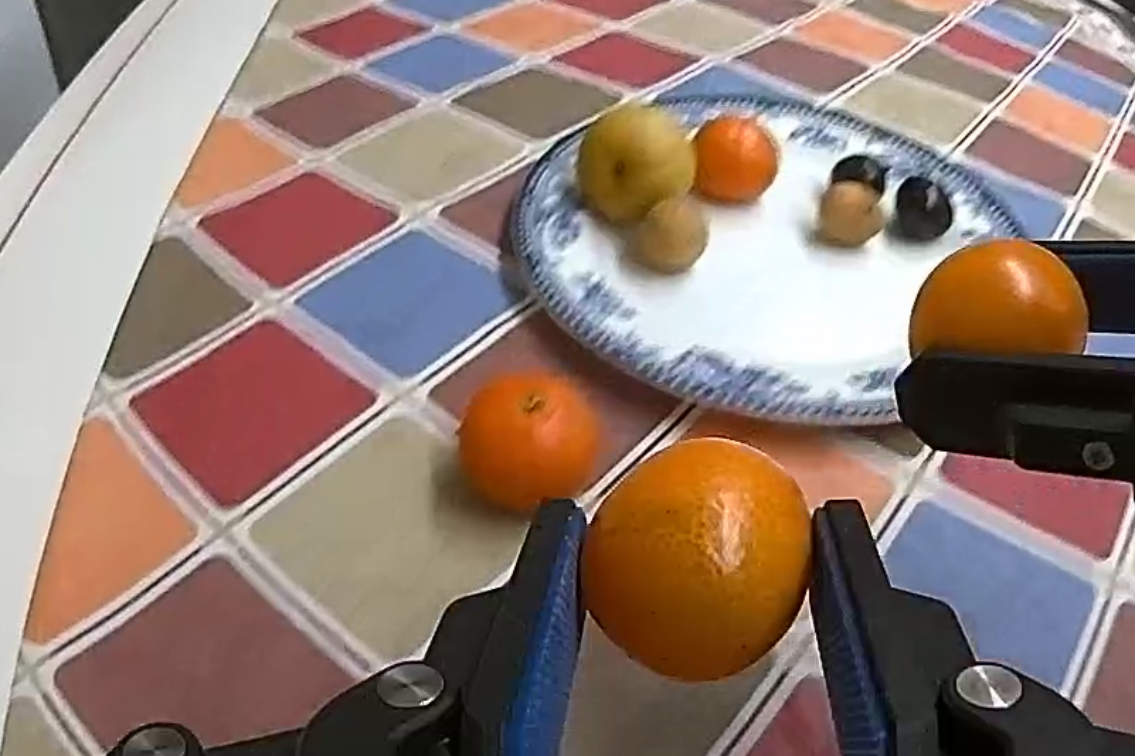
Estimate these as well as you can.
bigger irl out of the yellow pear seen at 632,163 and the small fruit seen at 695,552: the yellow pear
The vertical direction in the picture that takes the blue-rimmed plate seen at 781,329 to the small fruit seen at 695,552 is down.
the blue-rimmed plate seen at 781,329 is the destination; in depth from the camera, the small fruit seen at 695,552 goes farther
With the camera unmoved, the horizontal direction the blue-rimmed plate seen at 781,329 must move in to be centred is left.
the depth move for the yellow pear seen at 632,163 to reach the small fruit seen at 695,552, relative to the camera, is closer
